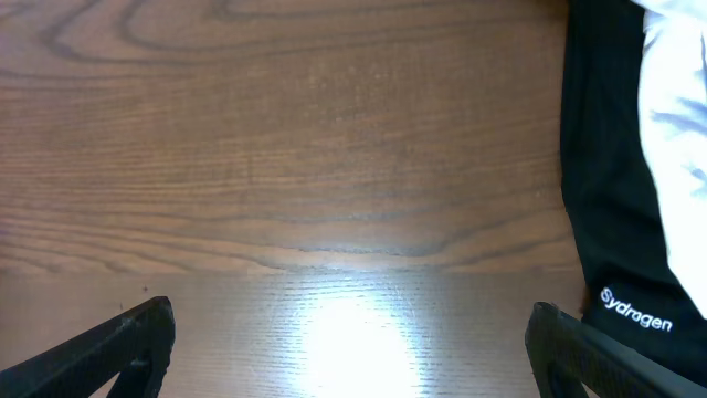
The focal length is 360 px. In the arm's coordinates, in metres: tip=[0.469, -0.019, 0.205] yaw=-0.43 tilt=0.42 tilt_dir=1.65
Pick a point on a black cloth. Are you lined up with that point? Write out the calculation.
Black cloth: at (642, 310)
Spot straight below the gripper: (405, 223)
Error right in the picture ~ 0.166 m
Error up in the picture ~ -0.052 m
Picture right, in the arm's axes = (cos(yaw), sin(yaw)) = (cos(-0.43), sin(-0.43)) = (0.909, -0.417)
Picture up, in the arm's axes = (-sin(yaw), cos(yaw)) = (0.417, 0.909)
Move = error right * picture right + error up * picture up = 0.166 * (0.909, -0.417) + (-0.052) * (0.417, 0.909) = (0.129, -0.116) m
Goal = tip + move = (0.469, -0.019) + (0.129, -0.116) = (0.598, -0.135) m
Length of the move = sqrt(0.129**2 + (-0.116)**2) = 0.173 m
Lined up (within 0.02 m)? 0.173 >= 0.02, so no
